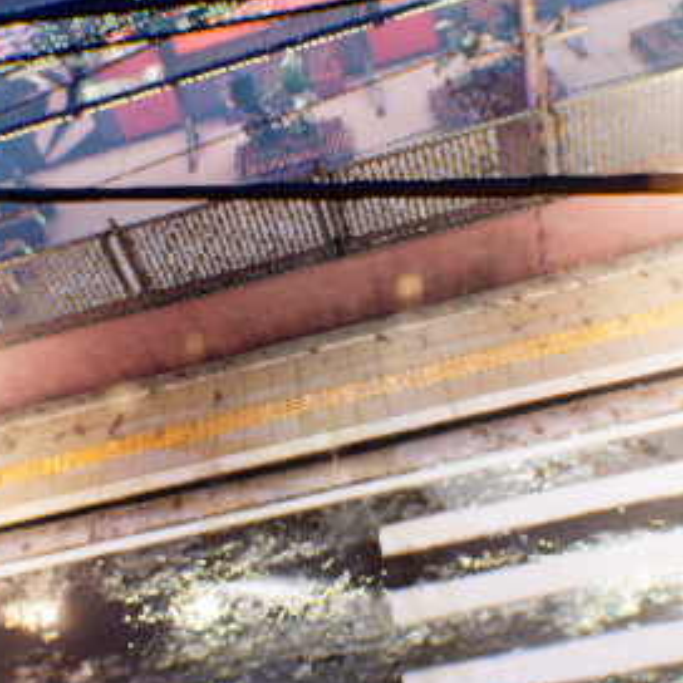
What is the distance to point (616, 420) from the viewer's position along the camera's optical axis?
336 inches

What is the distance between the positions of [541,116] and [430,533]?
4.65m

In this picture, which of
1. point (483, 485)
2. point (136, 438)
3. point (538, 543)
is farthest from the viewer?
point (136, 438)

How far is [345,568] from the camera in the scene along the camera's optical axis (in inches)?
312

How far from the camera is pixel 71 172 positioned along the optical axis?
106ft

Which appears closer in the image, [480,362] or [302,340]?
[480,362]

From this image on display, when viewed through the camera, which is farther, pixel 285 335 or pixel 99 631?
pixel 285 335

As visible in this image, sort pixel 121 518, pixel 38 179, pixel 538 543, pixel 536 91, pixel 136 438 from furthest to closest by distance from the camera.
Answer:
pixel 38 179, pixel 536 91, pixel 136 438, pixel 121 518, pixel 538 543

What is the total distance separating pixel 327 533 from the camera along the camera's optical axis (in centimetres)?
828

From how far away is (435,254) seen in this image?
9815 millimetres

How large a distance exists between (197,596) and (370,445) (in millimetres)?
2439

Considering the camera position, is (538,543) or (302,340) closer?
(538,543)

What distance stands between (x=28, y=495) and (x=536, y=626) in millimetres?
5953

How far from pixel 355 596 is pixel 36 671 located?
10.8ft

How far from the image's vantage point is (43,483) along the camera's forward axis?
31.3ft

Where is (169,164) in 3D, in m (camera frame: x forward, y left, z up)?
(30.30, 6.70, 6.78)

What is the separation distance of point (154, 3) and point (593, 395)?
733 centimetres

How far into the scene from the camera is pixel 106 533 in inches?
353

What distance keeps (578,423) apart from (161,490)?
4.63m

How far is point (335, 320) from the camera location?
1028 cm

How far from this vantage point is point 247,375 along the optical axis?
400 inches

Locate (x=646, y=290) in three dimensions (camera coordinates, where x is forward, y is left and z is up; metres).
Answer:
(9.61, -3.50, 0.60)

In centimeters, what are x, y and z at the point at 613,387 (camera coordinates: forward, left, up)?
(873, -284, -49)
